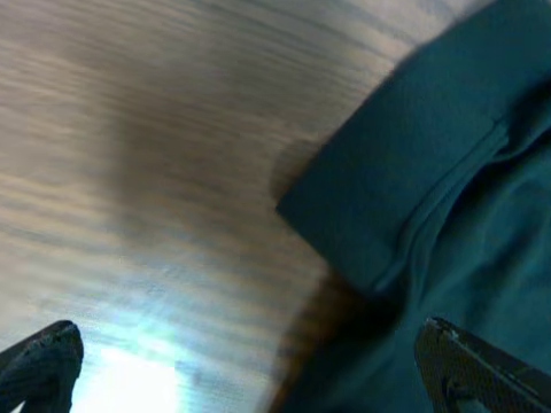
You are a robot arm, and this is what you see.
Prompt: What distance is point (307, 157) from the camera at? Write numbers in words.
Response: two hundred three millimetres

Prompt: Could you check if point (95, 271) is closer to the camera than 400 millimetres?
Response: yep

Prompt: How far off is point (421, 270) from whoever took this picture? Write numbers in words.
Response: one hundred ninety-nine millimetres

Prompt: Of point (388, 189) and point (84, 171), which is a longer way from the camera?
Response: point (388, 189)

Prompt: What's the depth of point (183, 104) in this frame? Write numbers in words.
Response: one hundred eighty-nine millimetres

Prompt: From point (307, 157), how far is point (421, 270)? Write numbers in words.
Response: eighty-four millimetres

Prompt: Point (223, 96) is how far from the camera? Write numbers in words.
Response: one hundred ninety-four millimetres

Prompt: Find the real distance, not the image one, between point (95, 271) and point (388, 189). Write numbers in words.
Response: one hundred fifty-seven millimetres

